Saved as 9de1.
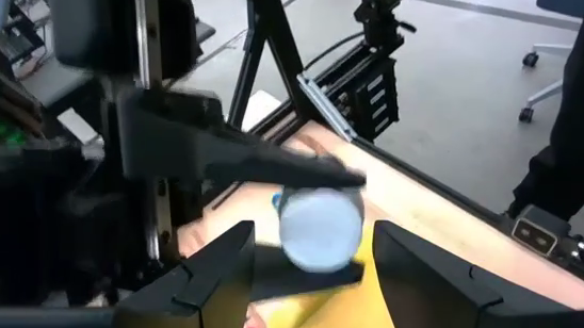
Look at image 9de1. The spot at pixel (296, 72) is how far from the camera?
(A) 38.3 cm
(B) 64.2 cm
(B)
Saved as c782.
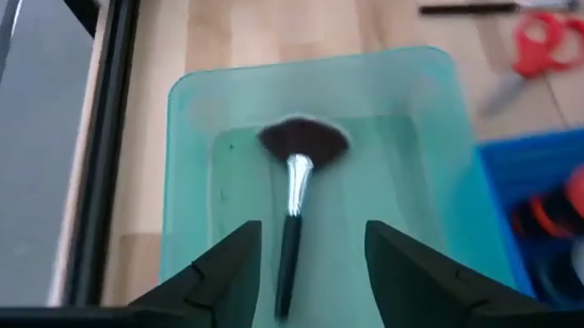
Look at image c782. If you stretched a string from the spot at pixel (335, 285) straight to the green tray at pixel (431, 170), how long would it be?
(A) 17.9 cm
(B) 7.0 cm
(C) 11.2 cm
(C)
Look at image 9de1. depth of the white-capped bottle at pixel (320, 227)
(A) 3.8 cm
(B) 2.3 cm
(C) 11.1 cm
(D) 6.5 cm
(C)
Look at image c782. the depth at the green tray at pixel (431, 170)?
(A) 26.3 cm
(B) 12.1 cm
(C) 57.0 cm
(A)
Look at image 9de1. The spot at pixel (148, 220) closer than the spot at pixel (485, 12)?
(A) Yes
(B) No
(A)
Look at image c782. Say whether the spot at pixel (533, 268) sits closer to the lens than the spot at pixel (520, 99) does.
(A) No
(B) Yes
(B)
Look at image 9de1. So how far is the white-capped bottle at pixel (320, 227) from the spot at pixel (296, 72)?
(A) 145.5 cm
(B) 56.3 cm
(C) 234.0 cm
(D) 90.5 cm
(B)
